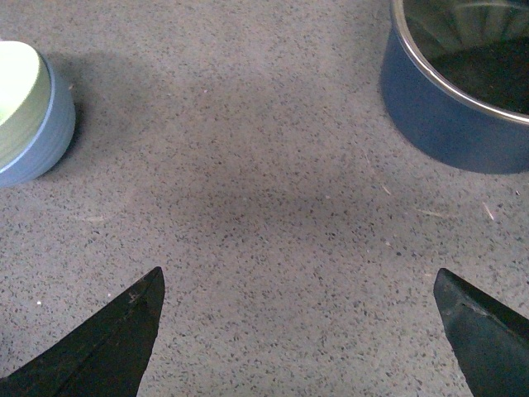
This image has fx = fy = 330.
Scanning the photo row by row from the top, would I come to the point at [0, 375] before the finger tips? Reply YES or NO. NO.
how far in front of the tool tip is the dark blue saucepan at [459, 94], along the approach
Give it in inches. 4.1 in.
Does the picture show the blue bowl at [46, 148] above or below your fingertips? The blue bowl at [46, 148] appears above the fingertips in the picture.
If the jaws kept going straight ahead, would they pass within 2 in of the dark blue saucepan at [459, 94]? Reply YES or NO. NO
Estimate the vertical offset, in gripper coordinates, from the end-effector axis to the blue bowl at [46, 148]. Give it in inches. In the gripper's own frame, the vertical correction needed to align with the blue bowl at [46, 148] is 1.1 in down.
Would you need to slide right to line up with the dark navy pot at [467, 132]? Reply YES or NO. YES
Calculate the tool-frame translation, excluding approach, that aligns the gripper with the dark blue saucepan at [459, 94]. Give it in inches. It's 3.8 in right and 1.3 in up in the gripper's frame.
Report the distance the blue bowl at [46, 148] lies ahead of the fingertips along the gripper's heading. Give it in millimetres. Roughly 181 mm ahead of the tips.
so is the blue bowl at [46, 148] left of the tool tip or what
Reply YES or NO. YES
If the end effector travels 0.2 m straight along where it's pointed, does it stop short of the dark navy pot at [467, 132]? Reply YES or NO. NO
